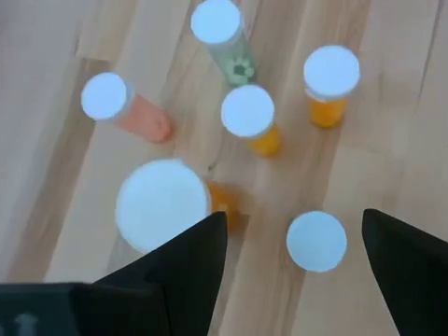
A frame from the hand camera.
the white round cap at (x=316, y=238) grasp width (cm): 2.6
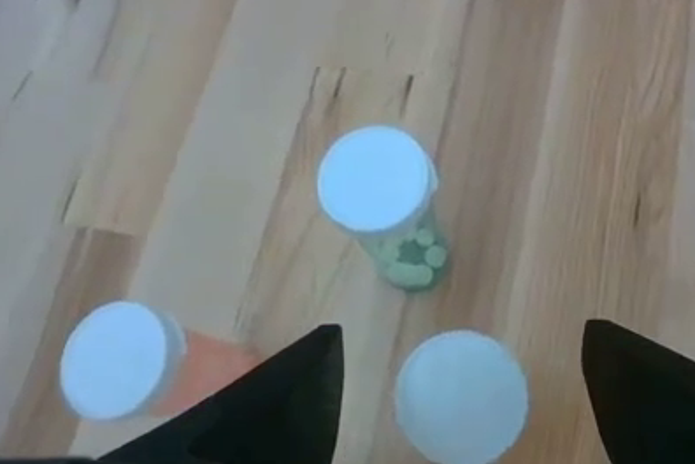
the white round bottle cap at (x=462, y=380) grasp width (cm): 2.5
